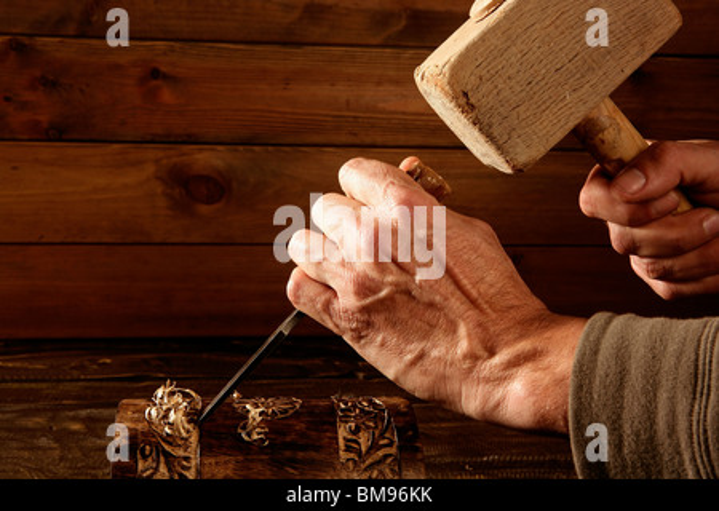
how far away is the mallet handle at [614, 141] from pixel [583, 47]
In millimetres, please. 72 millimetres.
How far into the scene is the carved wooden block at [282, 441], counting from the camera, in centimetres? 75.6 centimetres.
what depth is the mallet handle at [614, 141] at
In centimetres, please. 71.7 centimetres.
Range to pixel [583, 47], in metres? 0.667 metres.
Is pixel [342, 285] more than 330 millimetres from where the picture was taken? Yes.
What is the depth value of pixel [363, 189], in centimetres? 70.3 centimetres.
